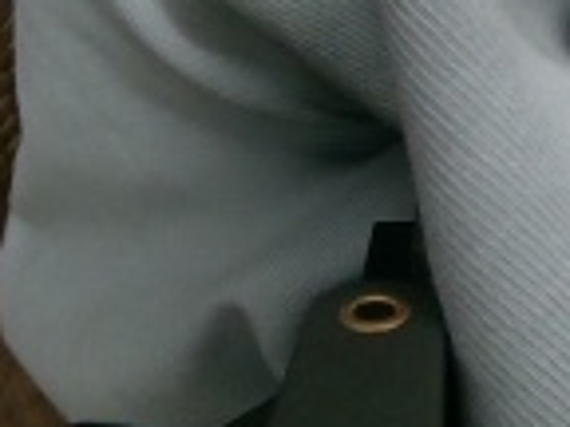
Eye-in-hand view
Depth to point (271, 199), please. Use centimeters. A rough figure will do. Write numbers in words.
twelve centimetres
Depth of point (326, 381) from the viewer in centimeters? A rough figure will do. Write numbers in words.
seven centimetres
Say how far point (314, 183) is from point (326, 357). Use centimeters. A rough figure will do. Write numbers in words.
five centimetres
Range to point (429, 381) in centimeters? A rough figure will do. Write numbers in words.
seven centimetres
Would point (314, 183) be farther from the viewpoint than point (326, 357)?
yes
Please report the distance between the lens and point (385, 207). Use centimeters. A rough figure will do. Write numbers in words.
eleven centimetres
